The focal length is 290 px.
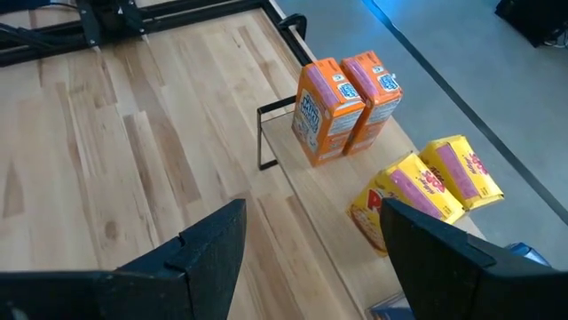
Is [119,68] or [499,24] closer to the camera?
[119,68]

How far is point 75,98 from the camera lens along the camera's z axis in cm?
58.7

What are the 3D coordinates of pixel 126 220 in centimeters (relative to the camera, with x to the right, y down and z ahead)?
(-27.7, 10.1, 48.4)

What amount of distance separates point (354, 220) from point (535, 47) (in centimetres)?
273.4

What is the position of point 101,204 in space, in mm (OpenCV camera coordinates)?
(-325, 75, 492)

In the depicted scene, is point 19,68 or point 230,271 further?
point 19,68

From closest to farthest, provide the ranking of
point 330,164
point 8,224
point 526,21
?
point 330,164, point 8,224, point 526,21

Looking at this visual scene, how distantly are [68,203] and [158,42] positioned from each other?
1.348ft

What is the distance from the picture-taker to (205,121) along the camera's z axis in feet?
1.94

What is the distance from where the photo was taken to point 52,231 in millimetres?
463

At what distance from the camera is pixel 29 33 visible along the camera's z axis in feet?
1.94

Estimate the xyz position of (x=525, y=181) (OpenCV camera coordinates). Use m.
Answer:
(1.329, 0.120, 1.602)

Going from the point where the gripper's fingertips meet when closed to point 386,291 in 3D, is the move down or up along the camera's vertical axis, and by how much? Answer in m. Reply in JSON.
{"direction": "down", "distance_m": 0.132}

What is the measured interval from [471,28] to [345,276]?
2.62 metres

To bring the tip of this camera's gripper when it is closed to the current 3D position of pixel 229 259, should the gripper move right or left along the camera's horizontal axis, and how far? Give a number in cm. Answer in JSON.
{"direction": "left", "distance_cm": 2.9}

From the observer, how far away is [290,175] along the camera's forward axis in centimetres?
39.0

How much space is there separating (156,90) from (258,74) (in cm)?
22.5

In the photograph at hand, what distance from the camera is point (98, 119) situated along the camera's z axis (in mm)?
569

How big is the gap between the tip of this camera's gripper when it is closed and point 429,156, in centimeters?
22.7

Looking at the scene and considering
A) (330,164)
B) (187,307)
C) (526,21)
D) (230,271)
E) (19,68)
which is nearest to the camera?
(187,307)

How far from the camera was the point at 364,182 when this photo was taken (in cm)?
39.4

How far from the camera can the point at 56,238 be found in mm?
459

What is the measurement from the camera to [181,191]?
51.6 cm

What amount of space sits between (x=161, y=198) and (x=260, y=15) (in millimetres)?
542

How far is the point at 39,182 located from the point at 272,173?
0.41 metres

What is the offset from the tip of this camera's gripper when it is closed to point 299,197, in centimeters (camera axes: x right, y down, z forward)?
(0.2, 3.0, 26.8)

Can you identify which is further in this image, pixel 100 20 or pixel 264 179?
pixel 100 20
